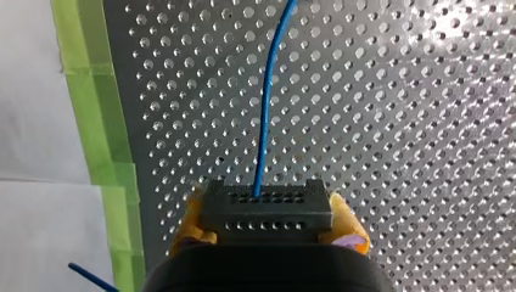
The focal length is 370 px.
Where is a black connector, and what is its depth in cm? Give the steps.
Location: (268, 203)
Edge pixels: (200, 211), (330, 211)
Size in pixels = 330 − 200 = 130 px
Real size ≈ 4.1 cm
Distance = focal length × real size ÷ size in pixels = 370 × 4.1 ÷ 130 = 11.7 cm
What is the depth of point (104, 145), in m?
0.386
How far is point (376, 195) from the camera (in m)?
0.386
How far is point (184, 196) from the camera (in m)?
0.401
